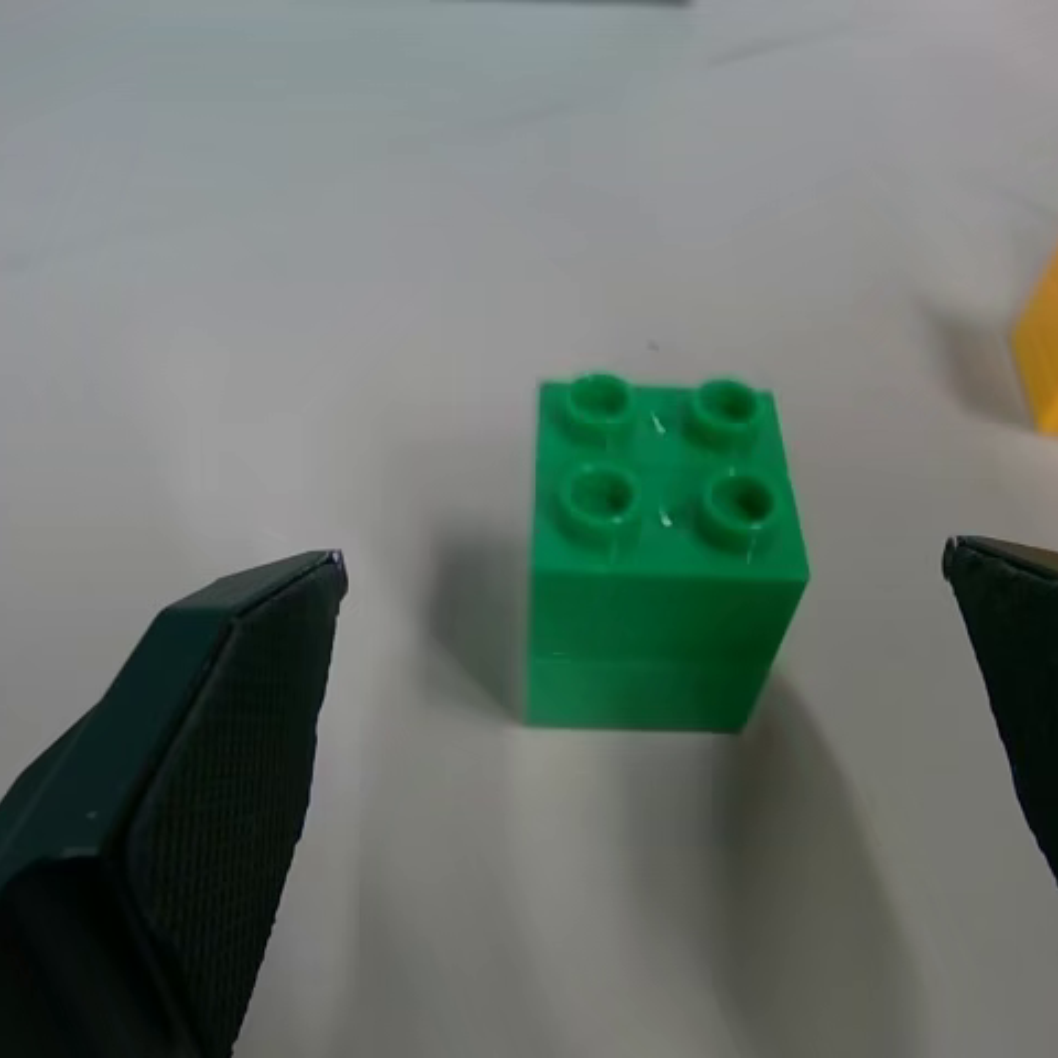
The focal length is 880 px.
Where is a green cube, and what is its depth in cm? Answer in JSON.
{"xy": [664, 538], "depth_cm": 10.2}
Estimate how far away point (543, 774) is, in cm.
12.1
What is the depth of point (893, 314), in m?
0.19
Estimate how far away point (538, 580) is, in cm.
10.0
